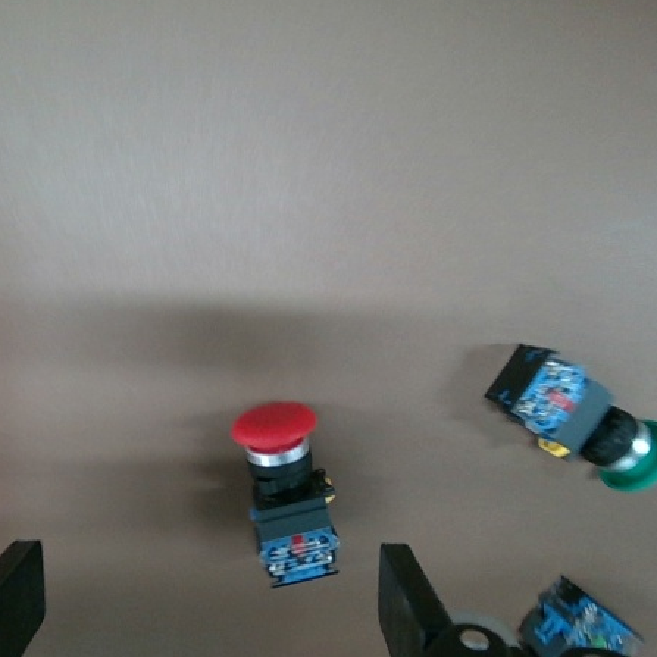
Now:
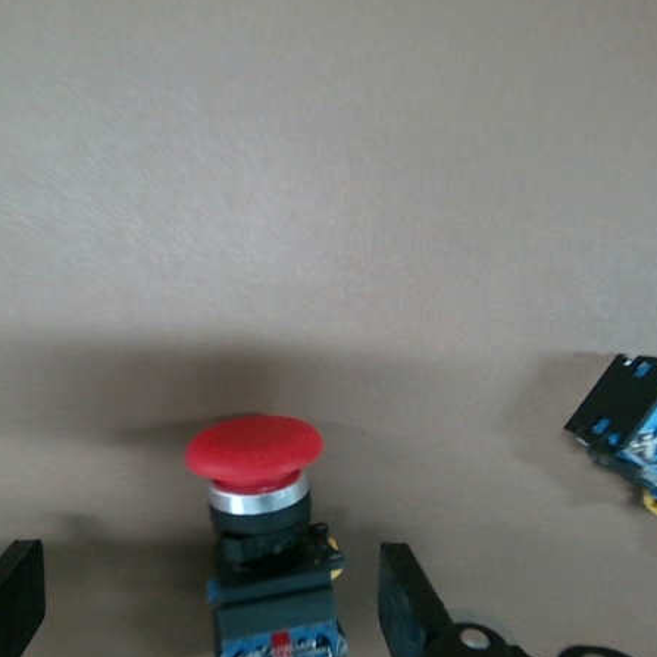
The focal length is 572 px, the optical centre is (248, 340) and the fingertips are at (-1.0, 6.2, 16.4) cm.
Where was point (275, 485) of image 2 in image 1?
[288, 447]
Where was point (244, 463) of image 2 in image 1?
[268, 435]
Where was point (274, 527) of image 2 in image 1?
[289, 472]
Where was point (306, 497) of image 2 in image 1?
[308, 452]
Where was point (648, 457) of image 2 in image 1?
[529, 415]
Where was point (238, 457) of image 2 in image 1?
[264, 432]
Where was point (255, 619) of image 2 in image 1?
[281, 528]
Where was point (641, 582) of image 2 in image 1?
[543, 496]
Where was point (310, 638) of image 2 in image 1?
[316, 538]
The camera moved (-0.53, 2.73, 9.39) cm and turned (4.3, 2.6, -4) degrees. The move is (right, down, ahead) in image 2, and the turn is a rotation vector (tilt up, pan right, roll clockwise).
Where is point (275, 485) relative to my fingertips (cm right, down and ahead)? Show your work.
In image 1: (288, 447)
Lens distortion: small
Corrected for the turn = (288, 447) rotated by (-4.3, -2.6, 4) degrees = (253, 494)
Shift in x = 253 − 275 = -22 px
Pixels from centre = 253 − 248 = 5 px
Depth = (focal length × move right − pixels from centre × move ahead) ÷ shift = (572 × (-0.53) − 5 × 9.39) ÷ (-22) = (-303.16 − 46.95) ÷ (-22) = -350.11 ÷ (-22) = 15.9 cm
Right of the camera = (x − centre x) × depth ÷ focal length = (275 − 248) × 15.9 ÷ 572 = 0.8 cm
Down from the camera = (y − centre y) × depth ÷ focal length = (485 − 340) × 15.9 ÷ 572 = 4.0 cm
From the fingertips = (right, down, depth) − fingertips = (0.8, 4.0, 15.9) − (-1.0, 6.2, 16.4) = (1.8, -2.2, -0.5) cm
Between the fingers? no
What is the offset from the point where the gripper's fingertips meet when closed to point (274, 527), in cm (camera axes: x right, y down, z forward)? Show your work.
In image 1: (289, 472)
Lens distortion: small
Corrected for the turn = (289, 472) rotated by (-4.3, -2.6, 4) degrees = (253, 519)
Shift in x = 253 − 274 = -21 px
Pixels from centre = 253 − 248 = 5 px
Depth = (focal length × move right − pixels from centre × move ahead) ÷ shift = (572 × (-0.53) − 5 × 9.39) ÷ (-21) = (-303.16 − 46.95) ÷ (-21) = -350.11 ÷ (-21) = 16.7 cm
Right of the camera = (x − centre x) × depth ÷ focal length = (274 − 248) × 16.7 ÷ 572 = 0.8 cm
Down from the camera = (y − centre y) × depth ÷ focal length = (527 − 340) × 16.7 ÷ 572 = 5.5 cm
From the fingertips = (right, down, depth) − fingertips = (0.8, 5.5, 16.7) − (-1.0, 6.2, 16.4) = (1.8, -0.7, 0.3) cm
Between the fingers? yes
